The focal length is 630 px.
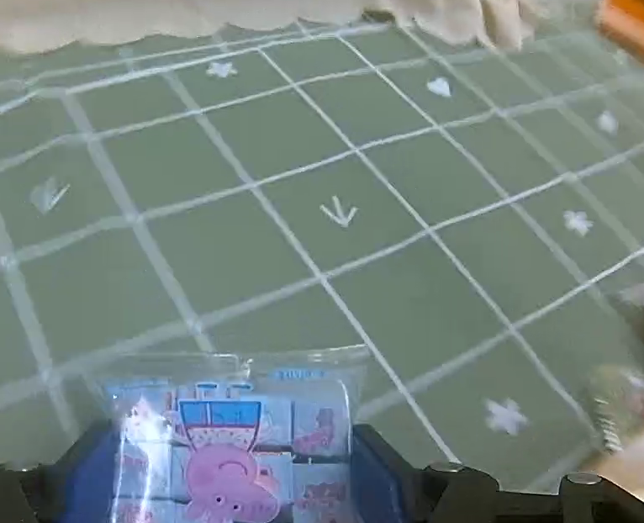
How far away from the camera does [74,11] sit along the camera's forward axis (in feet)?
0.926

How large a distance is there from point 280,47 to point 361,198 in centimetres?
11.0

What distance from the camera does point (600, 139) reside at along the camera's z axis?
312 millimetres

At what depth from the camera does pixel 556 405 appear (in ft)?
0.649

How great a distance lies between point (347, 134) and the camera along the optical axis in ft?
0.875

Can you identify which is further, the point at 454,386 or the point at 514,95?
the point at 514,95

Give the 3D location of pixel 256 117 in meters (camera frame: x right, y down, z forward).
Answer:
(-0.027, -0.062, 0.265)

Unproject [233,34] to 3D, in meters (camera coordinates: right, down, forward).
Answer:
(-0.043, -0.117, 0.306)

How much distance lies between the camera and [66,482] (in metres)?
0.090

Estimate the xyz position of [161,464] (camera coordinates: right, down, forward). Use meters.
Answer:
(-0.032, 0.041, 0.119)

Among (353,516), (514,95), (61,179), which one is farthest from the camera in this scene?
(514,95)

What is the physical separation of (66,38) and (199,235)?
0.148 m

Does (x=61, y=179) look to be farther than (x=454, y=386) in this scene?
Yes

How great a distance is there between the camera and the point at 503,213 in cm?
25.4

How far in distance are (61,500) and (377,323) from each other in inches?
5.31

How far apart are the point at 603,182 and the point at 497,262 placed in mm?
97

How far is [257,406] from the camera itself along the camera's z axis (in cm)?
12.9

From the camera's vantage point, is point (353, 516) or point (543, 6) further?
point (543, 6)

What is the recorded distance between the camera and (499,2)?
355mm

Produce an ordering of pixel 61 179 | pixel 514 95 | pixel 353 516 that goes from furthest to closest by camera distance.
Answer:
pixel 514 95
pixel 61 179
pixel 353 516

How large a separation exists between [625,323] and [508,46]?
19.8cm

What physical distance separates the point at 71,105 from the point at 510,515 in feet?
0.778

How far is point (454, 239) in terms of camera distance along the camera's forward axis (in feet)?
0.780
